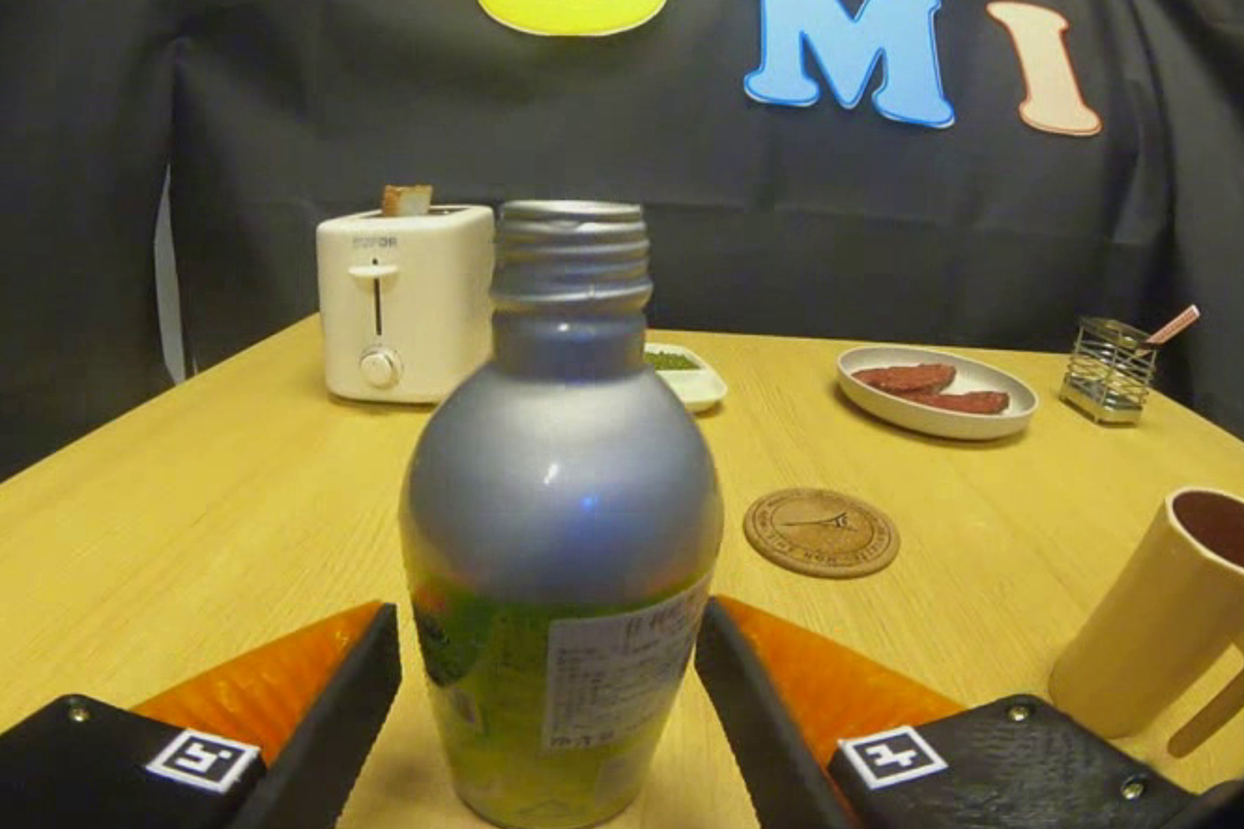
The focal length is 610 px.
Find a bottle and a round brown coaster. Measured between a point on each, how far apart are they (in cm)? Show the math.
Bottle: pixel (558, 519), depth ≈ 9.2 cm
Round brown coaster: pixel (820, 532), depth ≈ 29.0 cm
Offset across the image ≈ 15.5 cm
Depth offset = 29.0 - 9.2 = 19.8 cm
Straight-line distance = sqrt(offset across the image^2 + depth offset^2) = sqrt(15.5^2 + 19.8^2) = 25.1 cm
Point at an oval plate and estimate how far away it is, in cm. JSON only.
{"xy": [983, 414], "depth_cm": 41.6}
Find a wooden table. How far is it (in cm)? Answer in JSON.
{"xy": [180, 536], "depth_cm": 27.5}
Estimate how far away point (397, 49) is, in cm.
67.8
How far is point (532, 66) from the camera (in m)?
0.687
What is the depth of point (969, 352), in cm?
66.8
